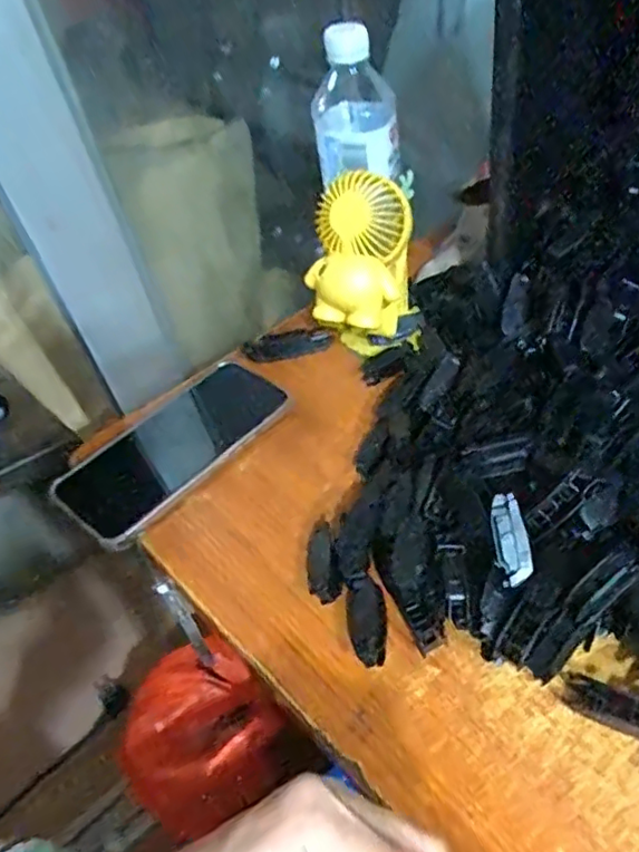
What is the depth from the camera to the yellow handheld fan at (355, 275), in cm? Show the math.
Opposite edges: (355, 170), (364, 357)
Real span across the view: about 14.3 cm
Span in the image = sqrt((364 - 355)^2 + (357 - 170)^2) = 187 px
Focal length: about 650 px
Distance from the camera = focal length * real span / span in the image = 650 * 14.3 / 187 = 49.7 cm
